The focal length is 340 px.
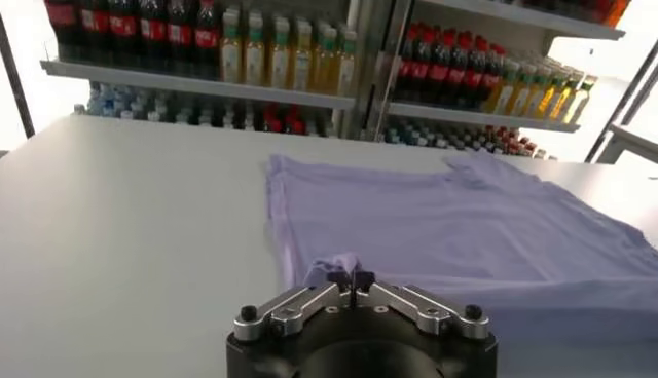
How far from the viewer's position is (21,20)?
1.211m

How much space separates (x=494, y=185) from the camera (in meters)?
0.556

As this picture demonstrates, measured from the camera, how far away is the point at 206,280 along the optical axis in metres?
0.298

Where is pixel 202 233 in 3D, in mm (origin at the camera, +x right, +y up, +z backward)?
(-131, -40, -350)

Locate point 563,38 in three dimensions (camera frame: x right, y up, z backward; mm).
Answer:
(1053, 700, -1506)

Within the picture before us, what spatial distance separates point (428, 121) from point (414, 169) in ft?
3.281

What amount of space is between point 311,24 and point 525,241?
3.136 feet

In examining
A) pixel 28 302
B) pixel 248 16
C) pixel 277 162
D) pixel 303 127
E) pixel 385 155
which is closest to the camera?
pixel 28 302

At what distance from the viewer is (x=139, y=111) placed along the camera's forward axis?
105.6cm

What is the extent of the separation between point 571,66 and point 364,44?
99.9cm

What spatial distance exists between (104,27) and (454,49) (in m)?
1.059

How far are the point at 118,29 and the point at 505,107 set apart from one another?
4.250 feet

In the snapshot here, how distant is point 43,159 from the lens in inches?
15.96

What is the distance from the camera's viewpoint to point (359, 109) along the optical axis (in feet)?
3.605

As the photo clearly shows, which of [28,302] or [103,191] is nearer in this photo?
[28,302]

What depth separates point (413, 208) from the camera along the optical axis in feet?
1.469

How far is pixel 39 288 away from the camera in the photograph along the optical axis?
262 millimetres

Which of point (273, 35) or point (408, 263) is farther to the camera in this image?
point (273, 35)

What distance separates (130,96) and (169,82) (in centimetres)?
29.5

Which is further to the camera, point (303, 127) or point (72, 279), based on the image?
point (303, 127)

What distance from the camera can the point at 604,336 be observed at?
1.008 feet

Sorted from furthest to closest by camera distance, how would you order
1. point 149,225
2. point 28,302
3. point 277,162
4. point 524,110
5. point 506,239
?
point 524,110, point 277,162, point 506,239, point 149,225, point 28,302

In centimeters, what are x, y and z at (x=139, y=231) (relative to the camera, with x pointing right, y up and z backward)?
(-18.8, -3.7, -33.5)
